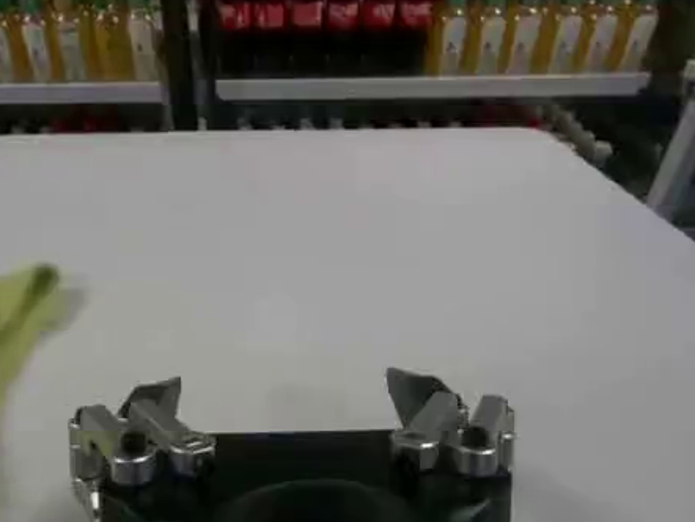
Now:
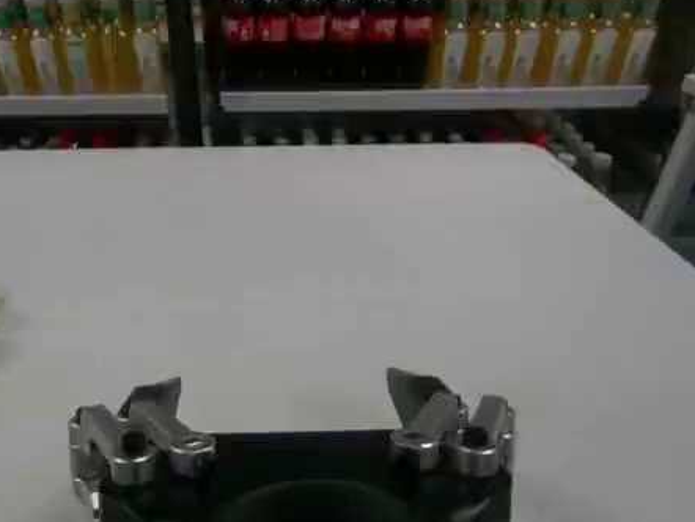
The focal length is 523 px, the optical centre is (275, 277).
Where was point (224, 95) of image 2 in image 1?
[219, 83]
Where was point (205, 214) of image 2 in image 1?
[201, 202]
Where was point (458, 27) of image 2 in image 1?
[457, 13]
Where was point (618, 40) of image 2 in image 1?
[619, 26]
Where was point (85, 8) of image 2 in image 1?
out of view
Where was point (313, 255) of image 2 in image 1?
[313, 243]
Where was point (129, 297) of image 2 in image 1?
[124, 287]
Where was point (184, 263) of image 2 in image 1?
[180, 251]
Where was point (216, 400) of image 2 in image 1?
[214, 391]
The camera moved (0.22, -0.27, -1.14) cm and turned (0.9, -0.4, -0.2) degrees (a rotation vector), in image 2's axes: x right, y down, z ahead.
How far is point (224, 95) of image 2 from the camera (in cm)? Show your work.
Match in image 1: (219, 83)
Lens distortion: small
With the camera's turn undone = (219, 83) rotated by (-0.9, 0.4, 0.2) degrees = (224, 92)
Shift in y = 92 − 95 = -3 px, too small to triangulate
Depth by eye ≈ 104.8 cm
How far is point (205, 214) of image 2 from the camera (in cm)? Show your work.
Match in image 1: (201, 202)
Lens distortion: small
With the camera's turn undone = (201, 202) rotated by (-0.9, 0.4, 0.2) degrees = (205, 210)
Shift in y = 210 − 214 = -4 px, too small to triangulate
Depth by eye ≈ 49.9 cm
